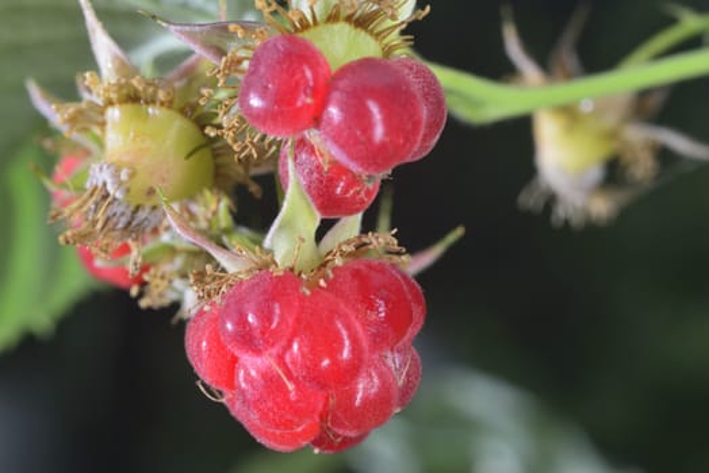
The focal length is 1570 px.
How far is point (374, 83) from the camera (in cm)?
8.1
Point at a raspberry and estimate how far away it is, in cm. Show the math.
Pixel: (313, 354)
Edge pixels: (196, 370), (413, 335)
Size in the image = sqrt((413 - 196)^2 + (370 - 335)^2) = 220 px
Actual size ≈ 1.2 cm
Depth = focal length * actual size / size in the image = 1570 * 1.2 / 220 = 8.6 cm
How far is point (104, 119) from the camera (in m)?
0.096
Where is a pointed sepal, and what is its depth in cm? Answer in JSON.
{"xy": [215, 35], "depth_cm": 8.6}
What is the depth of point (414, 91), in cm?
8.2
